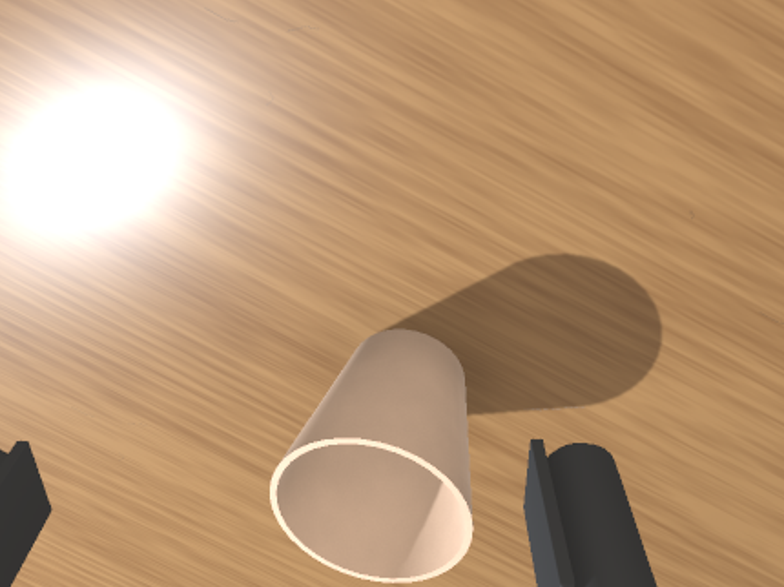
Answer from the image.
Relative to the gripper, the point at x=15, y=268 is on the left.
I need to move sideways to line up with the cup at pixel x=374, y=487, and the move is 2 mm to the right.
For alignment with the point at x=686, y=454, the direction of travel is right.
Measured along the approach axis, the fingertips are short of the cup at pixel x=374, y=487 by 159 mm.
